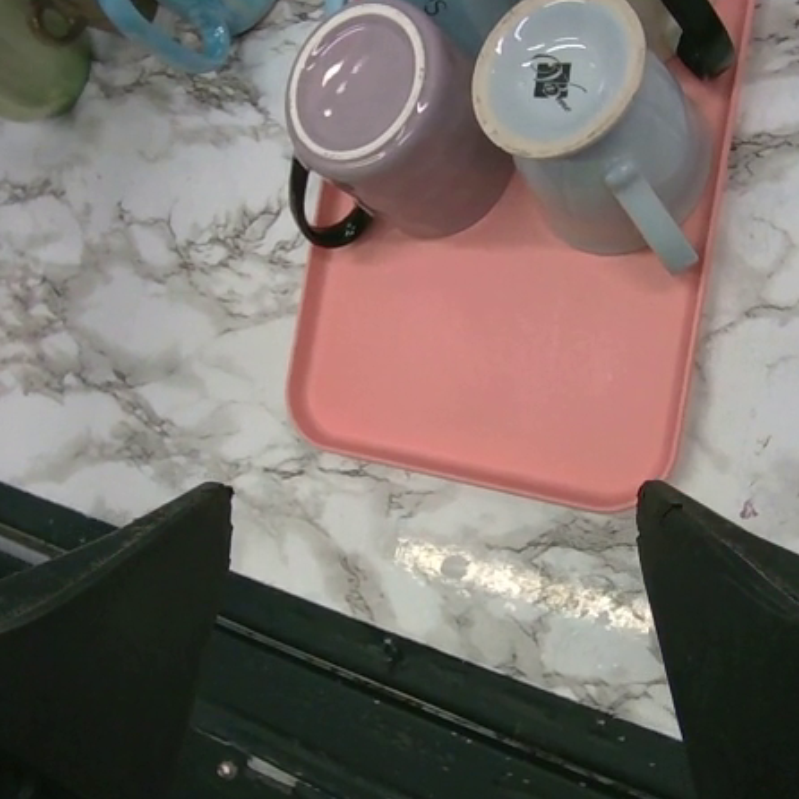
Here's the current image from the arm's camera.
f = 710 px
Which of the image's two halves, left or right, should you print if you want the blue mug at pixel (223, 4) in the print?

left

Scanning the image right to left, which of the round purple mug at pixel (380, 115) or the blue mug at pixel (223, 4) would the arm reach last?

the blue mug

